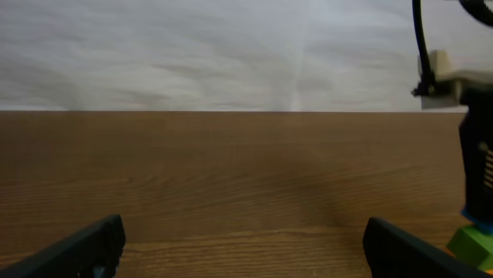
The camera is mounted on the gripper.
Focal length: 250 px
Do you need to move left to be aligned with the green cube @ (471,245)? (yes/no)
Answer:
no
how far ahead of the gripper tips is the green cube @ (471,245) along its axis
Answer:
98 millimetres from the fingertips.
